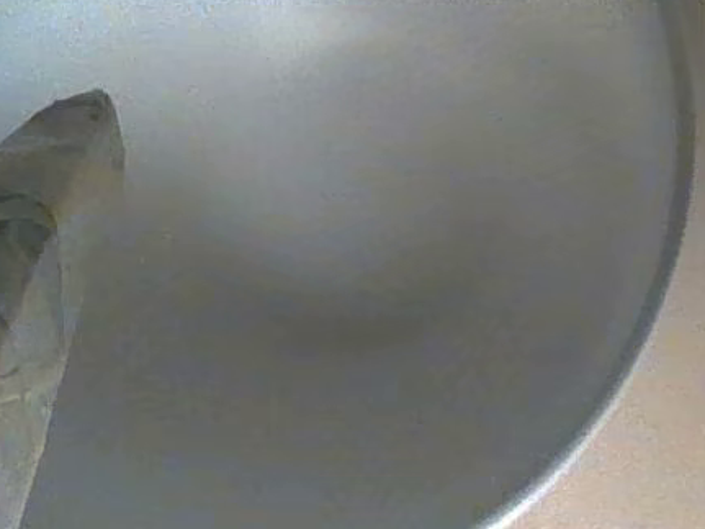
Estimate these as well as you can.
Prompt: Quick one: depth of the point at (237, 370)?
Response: 17.3 centimeters

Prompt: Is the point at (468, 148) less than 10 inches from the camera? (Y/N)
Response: Y

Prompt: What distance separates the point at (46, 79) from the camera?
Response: 16.7 centimeters

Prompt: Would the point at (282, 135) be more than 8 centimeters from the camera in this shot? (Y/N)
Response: Y

